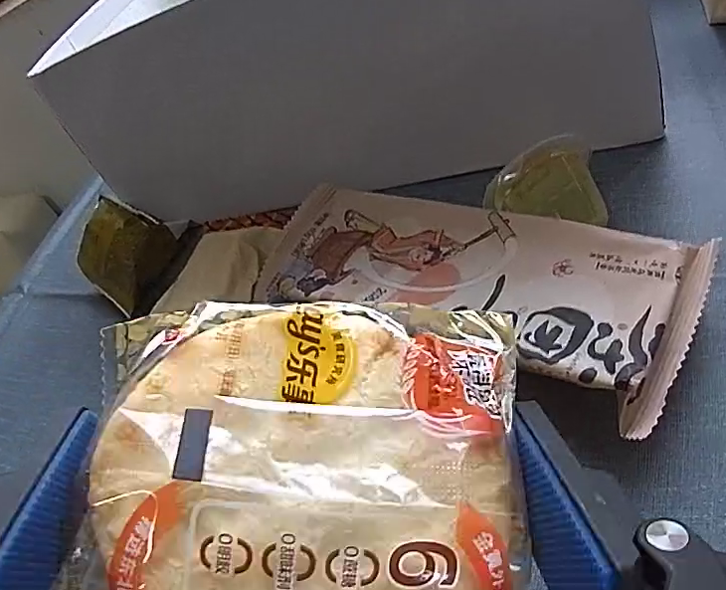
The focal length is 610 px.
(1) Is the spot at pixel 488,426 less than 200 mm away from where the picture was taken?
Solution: yes
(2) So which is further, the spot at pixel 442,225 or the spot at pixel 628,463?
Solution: the spot at pixel 442,225
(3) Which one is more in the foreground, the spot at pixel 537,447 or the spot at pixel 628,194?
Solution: the spot at pixel 537,447
